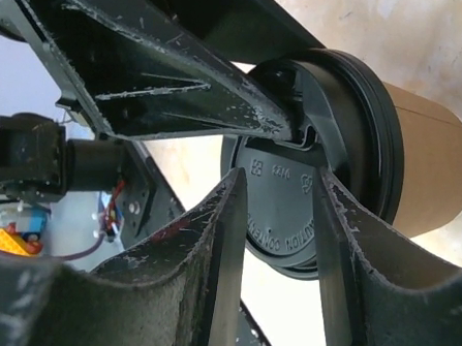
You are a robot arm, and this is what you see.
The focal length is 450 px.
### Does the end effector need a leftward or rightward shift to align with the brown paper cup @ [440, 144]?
right

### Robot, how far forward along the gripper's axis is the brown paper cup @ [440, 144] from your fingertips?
2.7 cm

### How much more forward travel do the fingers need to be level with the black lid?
2.8 cm

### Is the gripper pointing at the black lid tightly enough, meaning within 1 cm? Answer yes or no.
no

